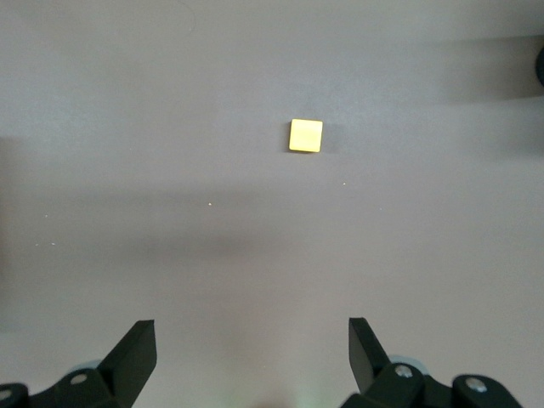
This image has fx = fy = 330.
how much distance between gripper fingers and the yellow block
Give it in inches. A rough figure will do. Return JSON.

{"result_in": 16}

